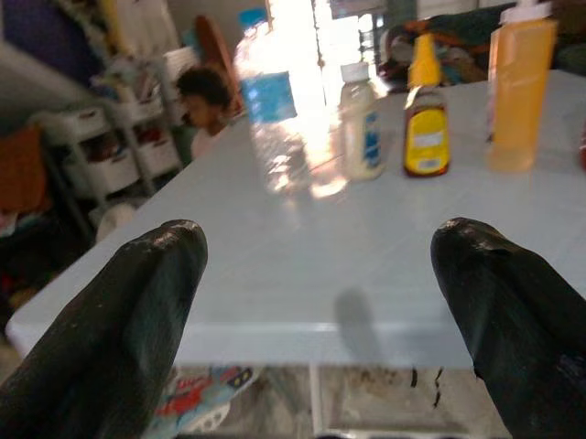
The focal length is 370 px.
Query: How far back from the lens is point <545, 415> (metres)? Roughly is fine.
Result: Roughly 0.06 meters.
Query: From where this photo was taken, how far away is point <565, 324> (metres)? Roughly is fine.
Result: Roughly 0.06 meters.
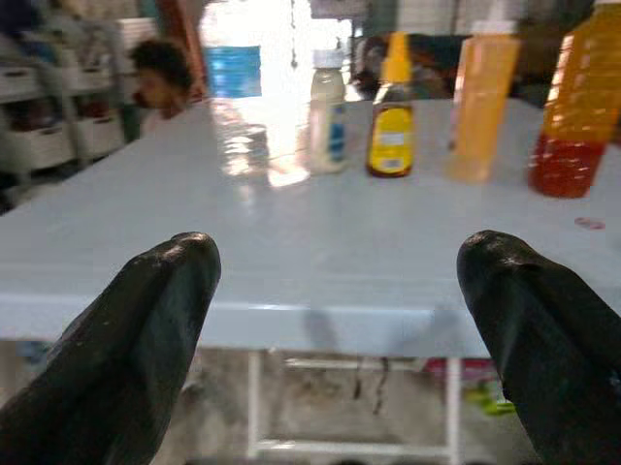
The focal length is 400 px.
Query: How far back from the lens is point <468, 168> (metres)? Roughly is fine.
Result: Roughly 0.45 meters.
Query: From where this photo was taken, how far away is point <366, 318> (metres)? Roughly is fine.
Result: Roughly 0.25 meters.
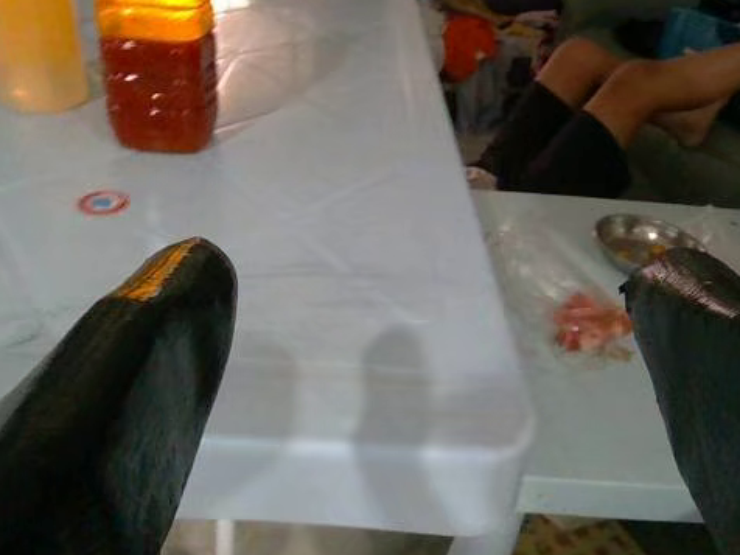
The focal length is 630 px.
Query: How far back from the lens is point <728, 473> (metres)? Roughly is fine.
Result: Roughly 0.08 meters.
Query: From where this photo was taken, how far away is point <22, 314> (metres)? Roughly is fine.
Result: Roughly 0.22 meters.
